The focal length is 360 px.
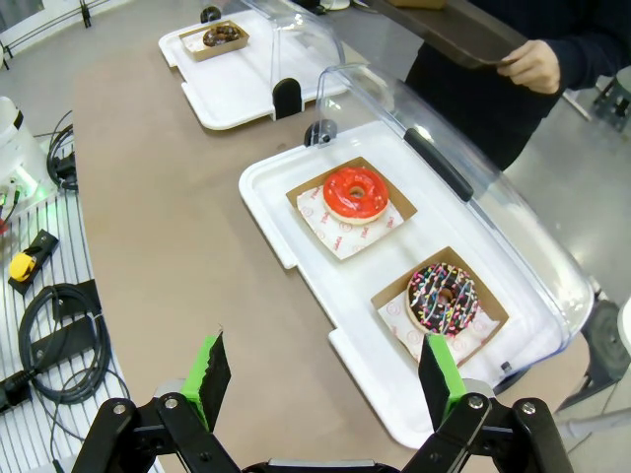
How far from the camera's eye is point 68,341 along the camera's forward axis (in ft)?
1.702

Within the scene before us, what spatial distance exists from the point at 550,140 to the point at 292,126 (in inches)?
88.99

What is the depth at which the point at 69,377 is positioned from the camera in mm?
496

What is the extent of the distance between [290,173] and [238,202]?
9.1cm

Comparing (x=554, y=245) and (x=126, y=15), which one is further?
(x=126, y=15)

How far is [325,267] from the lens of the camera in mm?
469

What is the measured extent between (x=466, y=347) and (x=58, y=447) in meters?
0.673

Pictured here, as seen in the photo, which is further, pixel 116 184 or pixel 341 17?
pixel 341 17

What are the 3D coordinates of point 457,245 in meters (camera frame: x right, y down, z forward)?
(0.209, 0.002, 0.498)

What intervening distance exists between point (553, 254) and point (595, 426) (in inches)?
30.38

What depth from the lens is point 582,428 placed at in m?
0.700

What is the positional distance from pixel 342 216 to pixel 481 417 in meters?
0.415

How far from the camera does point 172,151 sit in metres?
0.574

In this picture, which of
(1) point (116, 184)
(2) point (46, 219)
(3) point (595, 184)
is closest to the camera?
(1) point (116, 184)

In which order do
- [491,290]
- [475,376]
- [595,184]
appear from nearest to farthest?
[475,376] → [491,290] → [595,184]

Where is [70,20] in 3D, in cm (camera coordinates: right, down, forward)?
(-261.2, -238.7, 258.1)

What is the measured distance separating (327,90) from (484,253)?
32.6 cm

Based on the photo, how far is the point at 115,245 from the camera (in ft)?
1.561

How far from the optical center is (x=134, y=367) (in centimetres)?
39.2

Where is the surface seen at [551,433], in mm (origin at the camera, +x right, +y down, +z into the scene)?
(64, 51, 72)

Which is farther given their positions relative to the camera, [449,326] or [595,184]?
[595,184]

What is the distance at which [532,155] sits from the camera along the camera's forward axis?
6.366ft

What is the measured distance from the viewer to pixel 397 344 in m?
0.419
